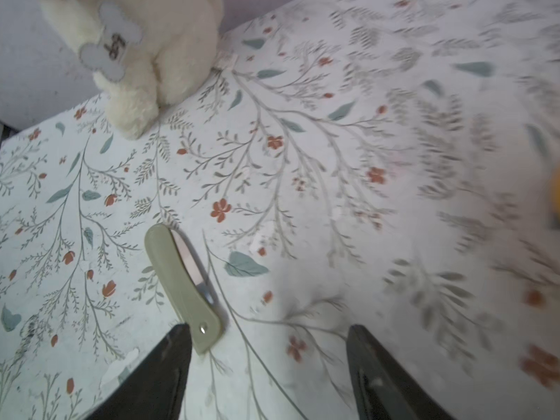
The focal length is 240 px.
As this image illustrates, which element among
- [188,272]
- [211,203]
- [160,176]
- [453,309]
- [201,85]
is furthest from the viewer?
[201,85]

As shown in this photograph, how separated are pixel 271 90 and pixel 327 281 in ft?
0.61

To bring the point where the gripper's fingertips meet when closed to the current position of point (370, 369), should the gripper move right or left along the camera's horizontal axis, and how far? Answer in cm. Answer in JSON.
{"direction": "right", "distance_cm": 3.3}

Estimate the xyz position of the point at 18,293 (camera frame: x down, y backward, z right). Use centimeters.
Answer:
(6.8, -19.2, -22.6)

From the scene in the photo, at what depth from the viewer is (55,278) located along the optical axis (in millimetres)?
194

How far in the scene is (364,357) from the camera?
0.271ft

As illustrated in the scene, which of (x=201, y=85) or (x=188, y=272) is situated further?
(x=201, y=85)

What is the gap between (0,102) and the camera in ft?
1.00

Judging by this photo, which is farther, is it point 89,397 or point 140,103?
point 140,103

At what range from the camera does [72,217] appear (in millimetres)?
219

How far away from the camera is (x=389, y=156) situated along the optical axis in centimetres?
19.2

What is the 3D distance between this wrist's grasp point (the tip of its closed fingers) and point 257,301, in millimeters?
68

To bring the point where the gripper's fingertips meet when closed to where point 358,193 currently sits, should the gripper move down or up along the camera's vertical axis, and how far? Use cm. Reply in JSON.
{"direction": "up", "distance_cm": 6.1}

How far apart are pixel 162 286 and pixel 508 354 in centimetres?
21.0

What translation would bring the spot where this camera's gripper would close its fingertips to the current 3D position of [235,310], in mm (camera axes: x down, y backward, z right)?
(15, -66, -27)

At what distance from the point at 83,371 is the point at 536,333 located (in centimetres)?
27.9

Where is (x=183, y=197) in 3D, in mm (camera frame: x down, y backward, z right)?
(-10, -207, -87)

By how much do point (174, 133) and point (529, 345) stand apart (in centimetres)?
30.4

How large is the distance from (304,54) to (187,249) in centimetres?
22.8

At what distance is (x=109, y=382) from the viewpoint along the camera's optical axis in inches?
6.06

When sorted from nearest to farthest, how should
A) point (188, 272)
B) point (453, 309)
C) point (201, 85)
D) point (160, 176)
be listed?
1. point (453, 309)
2. point (188, 272)
3. point (160, 176)
4. point (201, 85)

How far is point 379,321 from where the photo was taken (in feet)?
0.48

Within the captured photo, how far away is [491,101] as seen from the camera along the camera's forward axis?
198 mm

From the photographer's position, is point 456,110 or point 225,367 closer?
point 225,367

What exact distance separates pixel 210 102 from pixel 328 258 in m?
0.20

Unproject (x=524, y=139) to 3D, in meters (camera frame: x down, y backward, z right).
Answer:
(-0.048, -0.180, 0.178)

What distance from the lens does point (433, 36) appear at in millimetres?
240
